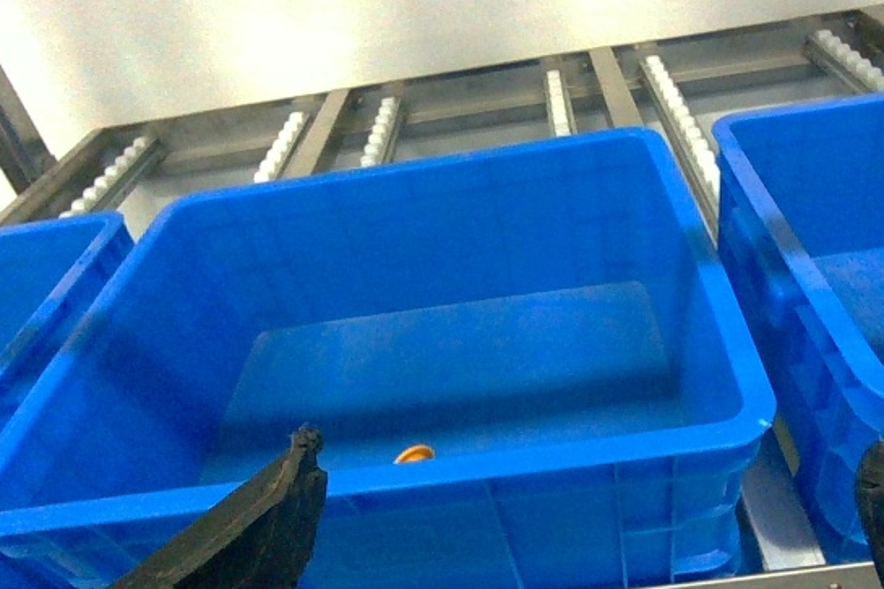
The gripper's vertical error to the blue box at [485, 476], expressed in its own frame, is 14.4 cm down.
For alignment with the blue box at [485, 476], the direction of travel is left.
